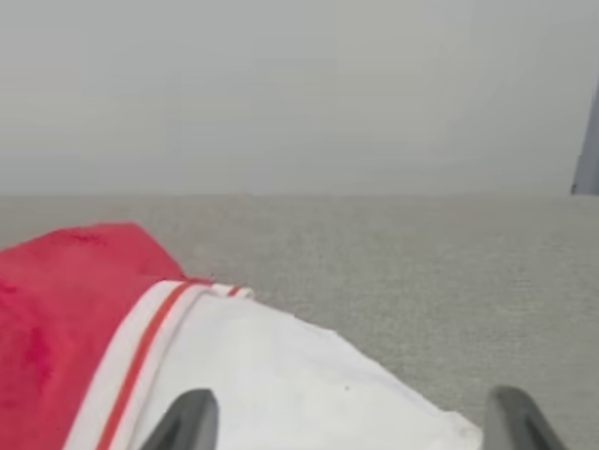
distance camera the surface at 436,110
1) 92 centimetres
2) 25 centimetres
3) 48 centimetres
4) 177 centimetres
3
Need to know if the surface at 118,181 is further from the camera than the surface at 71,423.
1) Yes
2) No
1
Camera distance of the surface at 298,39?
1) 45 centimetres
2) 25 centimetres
1
